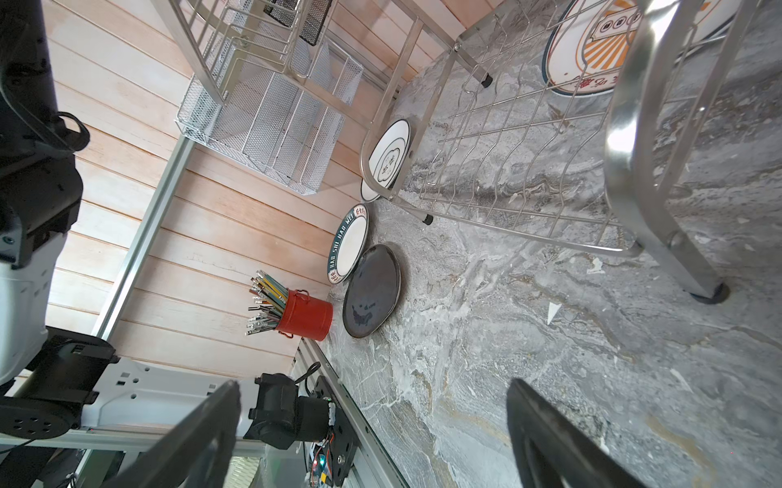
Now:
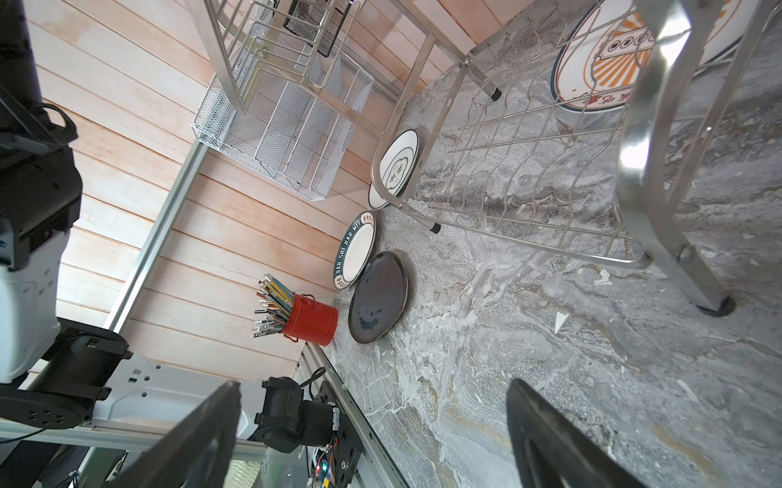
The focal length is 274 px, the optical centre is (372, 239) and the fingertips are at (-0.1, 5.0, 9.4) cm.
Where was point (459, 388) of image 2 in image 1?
[453, 381]
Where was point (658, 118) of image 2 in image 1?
[646, 98]
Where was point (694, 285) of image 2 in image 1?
[687, 272]
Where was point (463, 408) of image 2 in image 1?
[457, 401]
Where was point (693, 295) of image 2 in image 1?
[686, 282]
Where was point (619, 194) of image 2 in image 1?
[607, 179]
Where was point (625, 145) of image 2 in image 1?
[611, 127]
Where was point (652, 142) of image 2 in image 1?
[639, 124]
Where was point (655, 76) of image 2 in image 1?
[643, 52]
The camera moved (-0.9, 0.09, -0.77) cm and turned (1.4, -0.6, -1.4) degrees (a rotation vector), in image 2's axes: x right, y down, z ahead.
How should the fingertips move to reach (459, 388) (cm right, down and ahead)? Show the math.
In image 1: (453, 381)
Lens distortion: small
With the camera's turn undone = (453, 381) rotated by (-1.4, 0.6, 1.4) degrees = (454, 392)
Disparity in x = 454 − 459 = -5 px, too small to triangulate
Depth by eye ≈ 30.8 cm
Right of the camera ≈ 9.9 cm
Down from the camera ≈ 15.8 cm
From the fingertips = (right, down, depth) − fingertips = (9.9, 15.8, 30.8) − (-0.1, 5.0, 9.4) = (10.0, 10.8, 21.4) cm
Is that point where the fingertips would close? no
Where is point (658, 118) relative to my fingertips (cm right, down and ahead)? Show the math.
In image 1: (646, 98)
Lens distortion: small
With the camera's turn undone = (646, 98) rotated by (-1.4, 0.6, 1.4) degrees = (652, 112)
Disparity in x = 652 − 658 = -6 px, too small to triangulate
Depth by eye ≈ 11.1 cm
Right of the camera ≈ 11.7 cm
Down from the camera ≈ -4.6 cm
From the fingertips = (right, down, depth) − fingertips = (11.7, -4.6, 11.1) − (-0.1, 5.0, 9.4) = (11.8, -9.6, 1.7) cm
Is that point where the fingertips would close? no
